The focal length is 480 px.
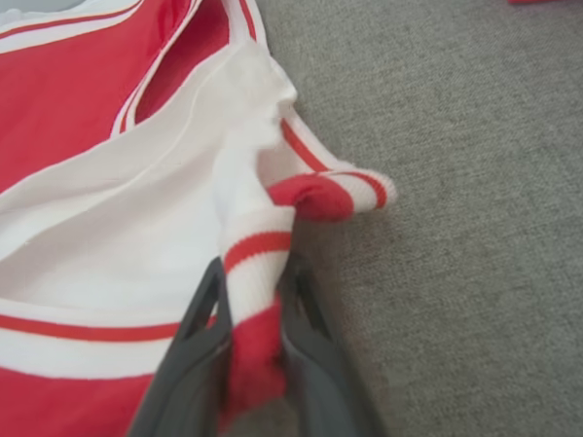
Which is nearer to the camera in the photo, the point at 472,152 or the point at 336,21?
the point at 472,152

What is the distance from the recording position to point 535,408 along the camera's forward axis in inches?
3.74

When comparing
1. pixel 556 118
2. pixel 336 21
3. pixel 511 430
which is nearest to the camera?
pixel 511 430

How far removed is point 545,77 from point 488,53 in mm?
20

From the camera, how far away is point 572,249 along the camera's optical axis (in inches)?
4.31

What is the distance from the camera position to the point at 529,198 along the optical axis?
0.393ft

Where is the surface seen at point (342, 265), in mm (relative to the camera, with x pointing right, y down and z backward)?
(13, 12, -123)

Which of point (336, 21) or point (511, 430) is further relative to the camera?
point (336, 21)

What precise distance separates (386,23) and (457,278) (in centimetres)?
10.2

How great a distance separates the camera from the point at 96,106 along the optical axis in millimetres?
189

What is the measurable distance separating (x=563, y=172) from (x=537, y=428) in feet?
0.204

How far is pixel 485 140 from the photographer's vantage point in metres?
0.132

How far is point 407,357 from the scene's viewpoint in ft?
0.349

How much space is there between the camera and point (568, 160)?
12.2 centimetres

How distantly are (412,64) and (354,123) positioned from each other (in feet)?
0.094

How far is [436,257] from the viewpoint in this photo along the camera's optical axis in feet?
0.385

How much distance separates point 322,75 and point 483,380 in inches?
4.31

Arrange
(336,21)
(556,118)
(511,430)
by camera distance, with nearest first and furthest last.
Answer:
(511,430) → (556,118) → (336,21)

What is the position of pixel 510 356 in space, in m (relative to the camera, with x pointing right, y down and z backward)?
(0.046, 0.029, -0.101)

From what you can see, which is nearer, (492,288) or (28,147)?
(492,288)

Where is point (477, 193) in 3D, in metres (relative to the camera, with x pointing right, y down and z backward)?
(0.048, -0.006, -0.125)

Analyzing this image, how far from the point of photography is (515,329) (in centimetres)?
10.4

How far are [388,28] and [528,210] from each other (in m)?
0.087
